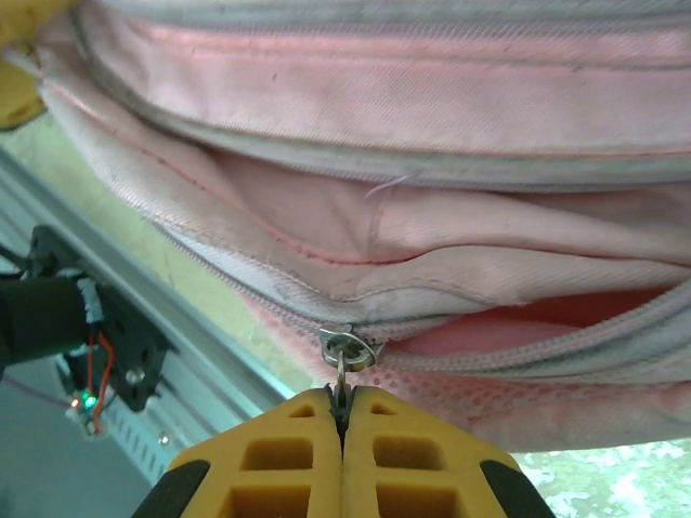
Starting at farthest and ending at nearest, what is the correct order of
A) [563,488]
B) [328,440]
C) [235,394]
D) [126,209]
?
[126,209]
[235,394]
[563,488]
[328,440]

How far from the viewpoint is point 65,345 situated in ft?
1.042

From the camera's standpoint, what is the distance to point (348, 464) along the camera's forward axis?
0.203 ft

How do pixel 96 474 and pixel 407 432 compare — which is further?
pixel 96 474

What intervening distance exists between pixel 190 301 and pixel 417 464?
24.7 cm

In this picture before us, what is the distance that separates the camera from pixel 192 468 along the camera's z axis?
2.39 inches

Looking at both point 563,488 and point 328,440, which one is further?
point 563,488

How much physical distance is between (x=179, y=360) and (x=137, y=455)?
107 millimetres

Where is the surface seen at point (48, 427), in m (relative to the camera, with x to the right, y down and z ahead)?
(-0.298, 0.169, 0.423)

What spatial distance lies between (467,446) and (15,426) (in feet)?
1.892

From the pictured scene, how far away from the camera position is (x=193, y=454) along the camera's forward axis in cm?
6.5

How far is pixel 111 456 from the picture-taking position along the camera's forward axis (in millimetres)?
363

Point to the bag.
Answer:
(432,216)

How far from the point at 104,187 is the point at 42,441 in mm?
289

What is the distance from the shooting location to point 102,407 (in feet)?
1.118

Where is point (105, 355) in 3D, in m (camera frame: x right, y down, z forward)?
(-0.191, 0.077, 0.336)

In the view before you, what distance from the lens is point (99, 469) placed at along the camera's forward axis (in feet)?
1.230

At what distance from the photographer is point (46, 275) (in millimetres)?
384
